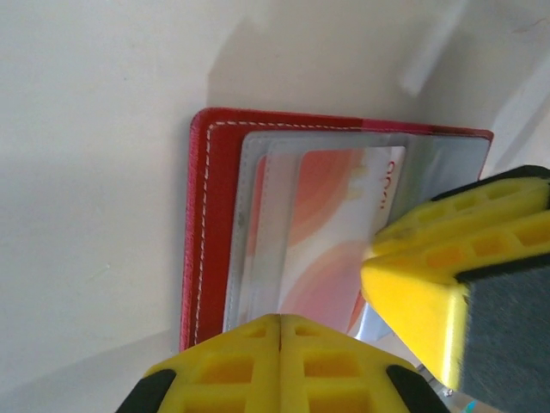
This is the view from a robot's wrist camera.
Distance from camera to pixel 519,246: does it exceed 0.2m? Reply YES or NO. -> NO
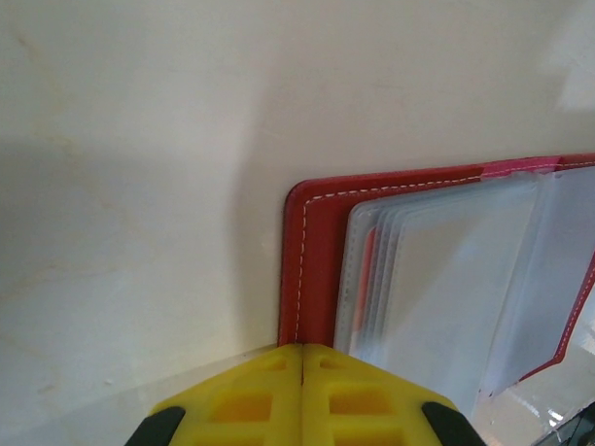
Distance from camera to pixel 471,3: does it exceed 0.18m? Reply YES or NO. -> NO
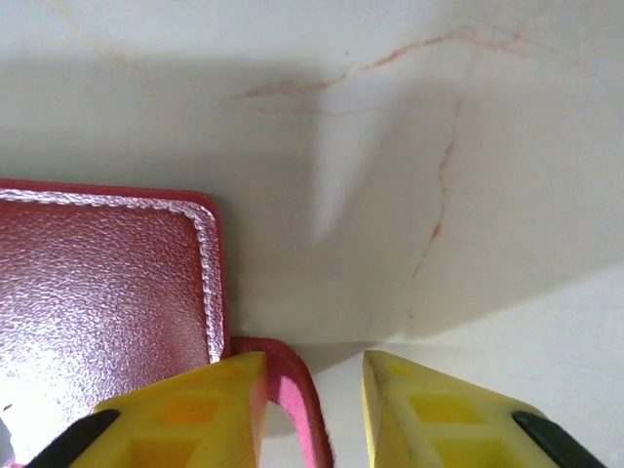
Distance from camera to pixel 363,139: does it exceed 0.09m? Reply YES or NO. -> NO
